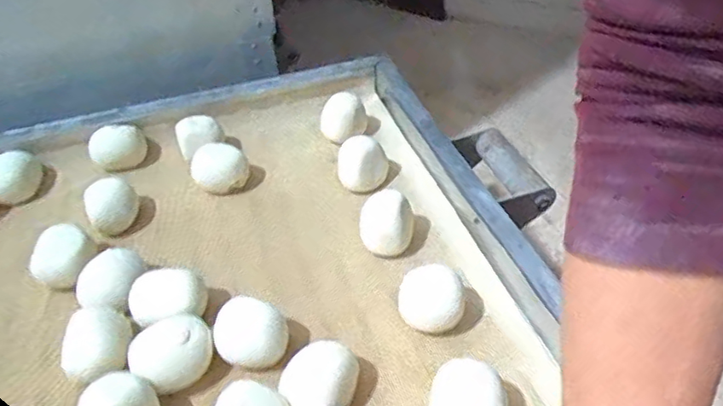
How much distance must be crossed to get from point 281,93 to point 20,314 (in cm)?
34.2

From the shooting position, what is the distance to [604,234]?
0.233 metres

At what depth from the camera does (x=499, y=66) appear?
3.999 feet

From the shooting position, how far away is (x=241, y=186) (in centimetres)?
57.6

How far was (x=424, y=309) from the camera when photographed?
1.421 feet

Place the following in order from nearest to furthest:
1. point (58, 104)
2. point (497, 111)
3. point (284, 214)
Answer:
point (284, 214) < point (58, 104) < point (497, 111)

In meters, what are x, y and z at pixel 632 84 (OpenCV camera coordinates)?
(0.111, -0.049, 0.227)

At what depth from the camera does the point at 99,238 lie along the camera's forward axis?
512 mm

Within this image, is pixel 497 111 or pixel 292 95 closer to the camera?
pixel 292 95

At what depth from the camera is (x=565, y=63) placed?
122.3cm

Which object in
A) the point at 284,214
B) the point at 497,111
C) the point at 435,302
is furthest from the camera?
the point at 497,111

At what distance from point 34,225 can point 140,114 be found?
5.92 inches

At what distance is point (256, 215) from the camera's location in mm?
566

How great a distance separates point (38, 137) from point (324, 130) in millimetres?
290

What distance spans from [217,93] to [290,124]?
87 mm

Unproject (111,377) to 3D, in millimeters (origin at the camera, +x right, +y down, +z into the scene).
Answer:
(-171, 119, 381)

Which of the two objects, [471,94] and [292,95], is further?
[471,94]

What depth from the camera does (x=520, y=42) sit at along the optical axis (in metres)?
1.229

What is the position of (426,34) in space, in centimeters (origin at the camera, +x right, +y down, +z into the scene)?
(13.9, -35.9, 118.7)

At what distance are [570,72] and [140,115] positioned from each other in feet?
3.125

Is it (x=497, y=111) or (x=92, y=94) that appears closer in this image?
(x=92, y=94)

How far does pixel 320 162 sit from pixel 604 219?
0.404 m

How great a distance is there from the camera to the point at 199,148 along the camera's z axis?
1.856ft
